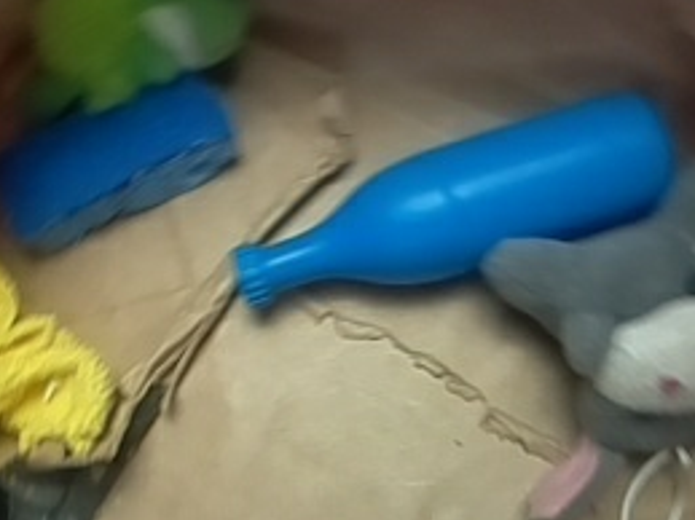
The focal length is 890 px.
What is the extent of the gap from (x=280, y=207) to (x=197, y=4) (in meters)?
0.06

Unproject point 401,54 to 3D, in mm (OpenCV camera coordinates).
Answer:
(15, -59, 268)

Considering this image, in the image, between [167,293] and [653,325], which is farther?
[167,293]

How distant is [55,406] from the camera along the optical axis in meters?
0.22

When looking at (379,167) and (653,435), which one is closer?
(653,435)

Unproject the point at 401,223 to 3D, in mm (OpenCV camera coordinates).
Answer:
(13, -9, 229)

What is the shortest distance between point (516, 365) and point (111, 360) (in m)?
0.11

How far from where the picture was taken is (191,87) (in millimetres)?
249

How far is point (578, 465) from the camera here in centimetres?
22.6

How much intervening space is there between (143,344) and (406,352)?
0.07m

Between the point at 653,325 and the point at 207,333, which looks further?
the point at 207,333

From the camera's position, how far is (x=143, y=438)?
0.24 m

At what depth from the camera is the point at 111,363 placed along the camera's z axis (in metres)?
0.25

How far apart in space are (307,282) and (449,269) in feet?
0.14

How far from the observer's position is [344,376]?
246 mm

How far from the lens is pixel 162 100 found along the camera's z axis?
0.812 ft

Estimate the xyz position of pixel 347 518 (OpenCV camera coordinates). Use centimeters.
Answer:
(0.1, 6.8, 23.5)

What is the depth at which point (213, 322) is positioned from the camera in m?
0.25

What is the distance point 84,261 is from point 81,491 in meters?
0.07

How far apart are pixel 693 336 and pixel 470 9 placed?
0.11m

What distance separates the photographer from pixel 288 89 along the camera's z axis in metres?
0.27
